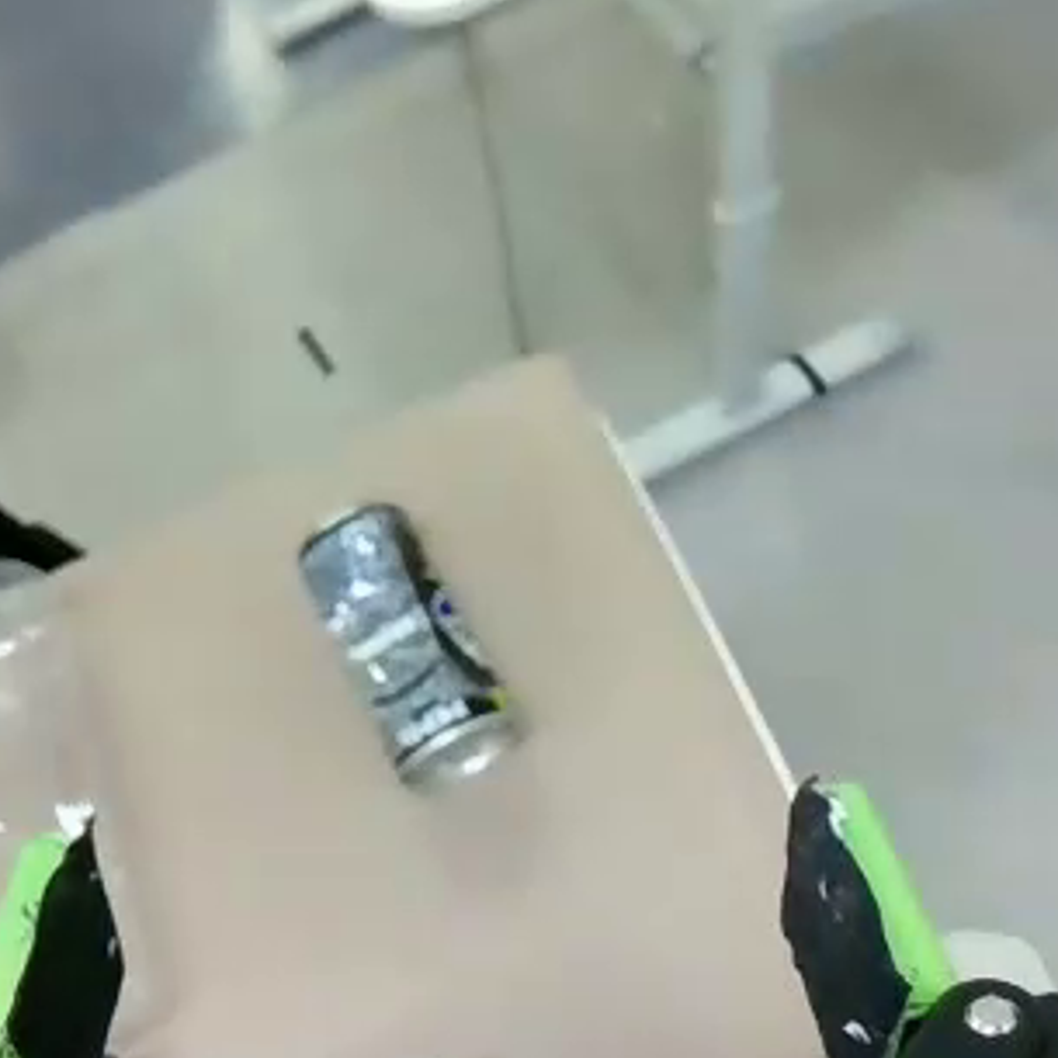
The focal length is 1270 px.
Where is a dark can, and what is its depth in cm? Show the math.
Location: (438, 702)
Endpoints: (341, 515), (472, 771)
Span in the image = √((472 − 341)² + (771 − 515)²) = 288 px
Real span ≈ 11.6 cm
Distance = focal length × real span ÷ span in the image = 1270 × 11.6 ÷ 288 = 51.2 cm
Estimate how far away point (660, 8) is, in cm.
174.7
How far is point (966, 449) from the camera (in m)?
1.42
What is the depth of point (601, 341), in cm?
158.6
